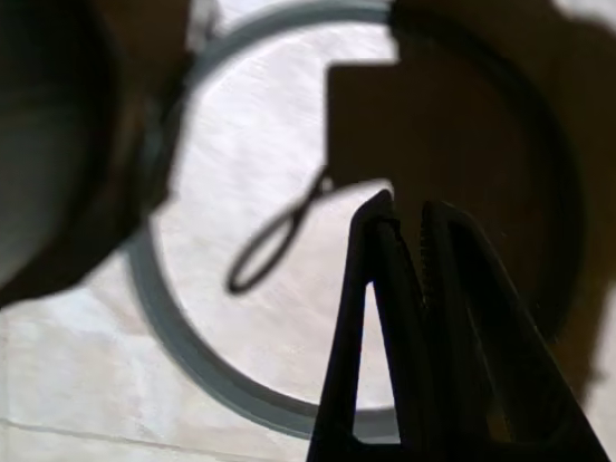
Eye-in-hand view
What's the distance to pixel x=35, y=348 from the camera position?
roughly 45.4 cm
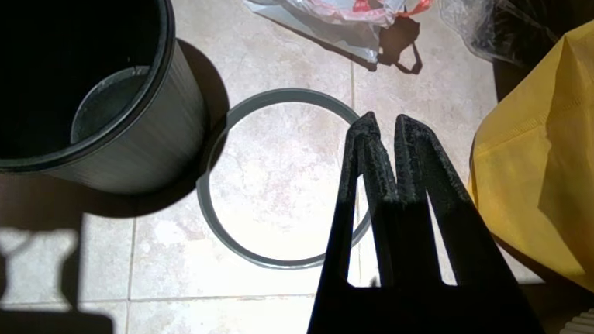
What's the distance to pixel x=91, y=163 from the camera position?
roughly 47.7 cm
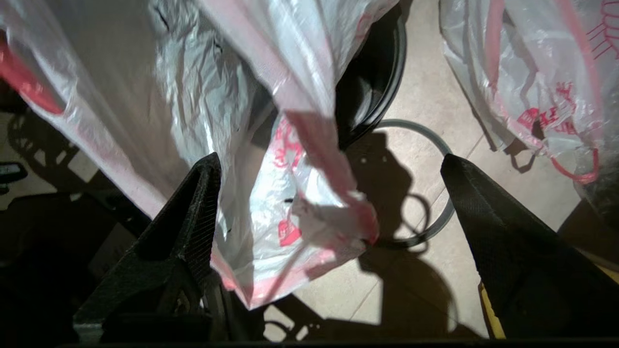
What's the distance to pixel x=607, y=58 from the camera position?
roughly 42.6 cm
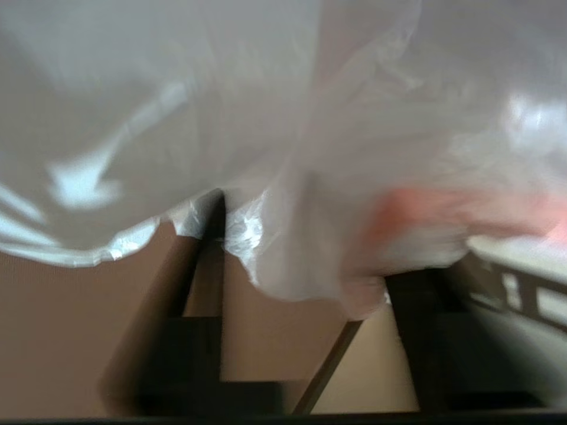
What's the distance to pixel x=84, y=294 from the camera position?
roughly 31.1 cm
